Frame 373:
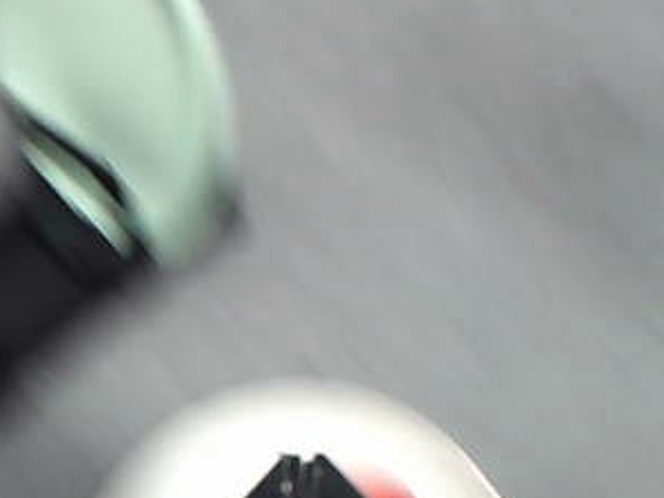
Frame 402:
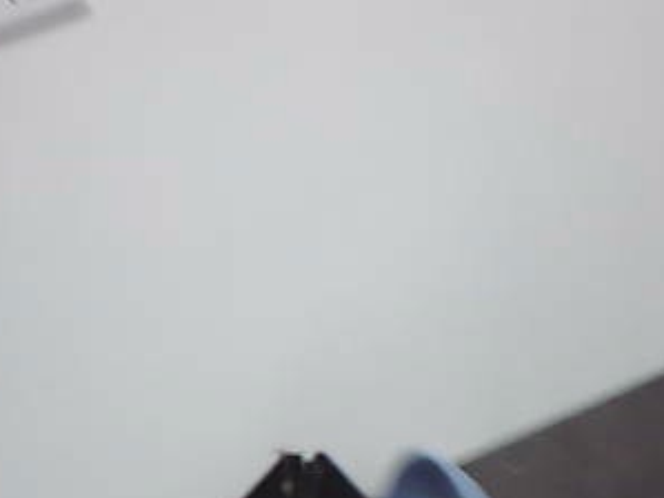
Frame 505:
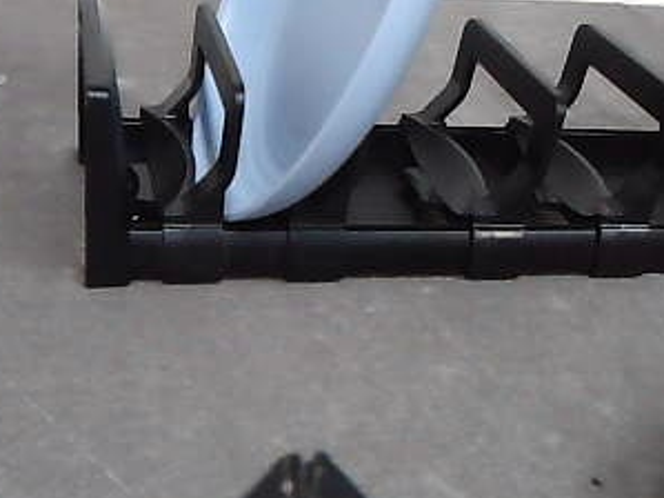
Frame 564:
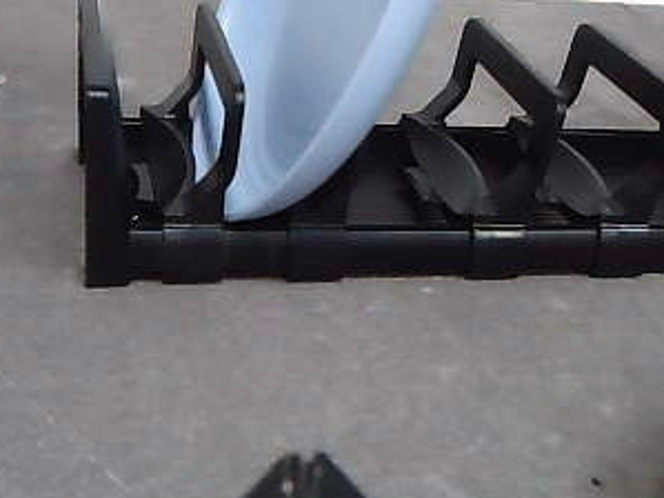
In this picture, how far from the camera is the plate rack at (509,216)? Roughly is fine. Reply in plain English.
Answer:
Its depth is about 425 mm.
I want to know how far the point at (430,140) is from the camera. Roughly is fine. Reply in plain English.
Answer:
About 477 mm from the camera.
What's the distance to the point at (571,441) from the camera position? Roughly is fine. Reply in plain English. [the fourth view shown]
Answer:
Maybe 341 mm.
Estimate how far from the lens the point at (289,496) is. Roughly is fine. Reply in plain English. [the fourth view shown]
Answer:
About 113 mm from the camera.
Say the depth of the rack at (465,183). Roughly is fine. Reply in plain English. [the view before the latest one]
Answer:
445 mm or so.
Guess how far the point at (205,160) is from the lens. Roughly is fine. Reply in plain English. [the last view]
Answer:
Approximately 427 mm.
